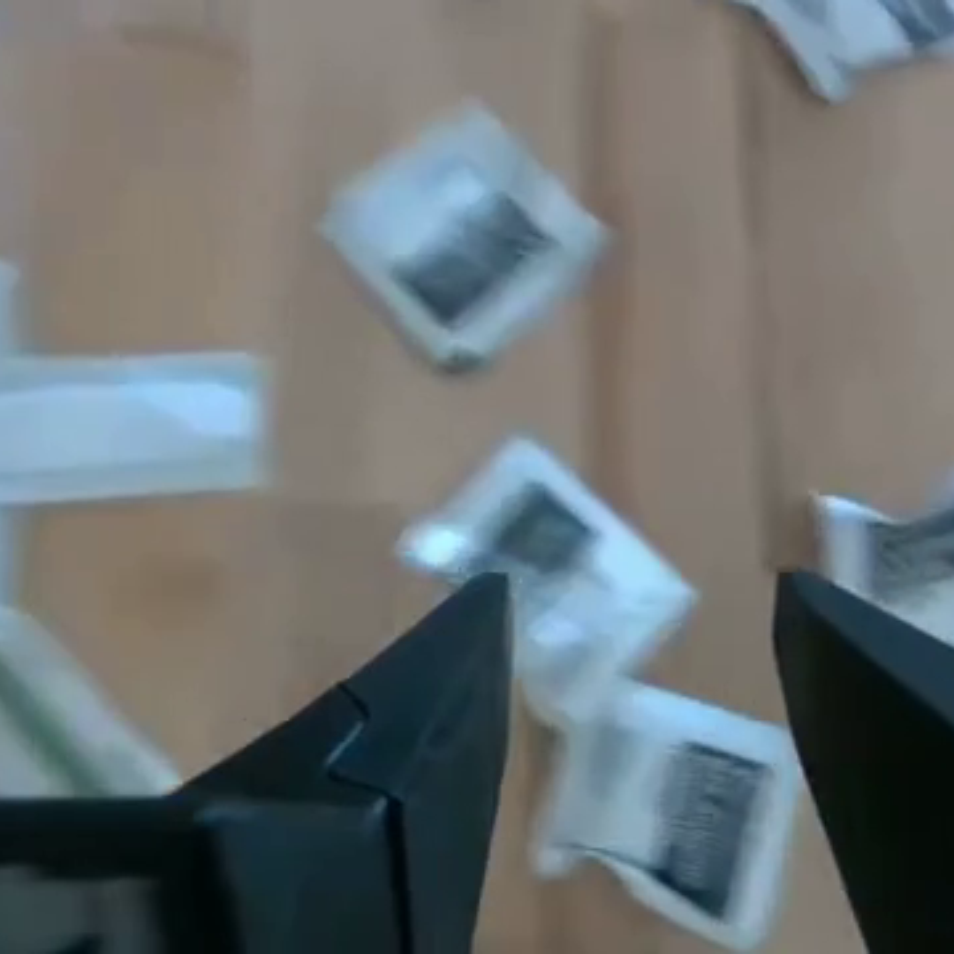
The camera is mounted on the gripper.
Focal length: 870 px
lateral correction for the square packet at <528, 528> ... left
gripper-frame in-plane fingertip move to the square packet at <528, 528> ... left by 2.3cm, down by 3.0cm
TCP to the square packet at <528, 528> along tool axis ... 9.4cm
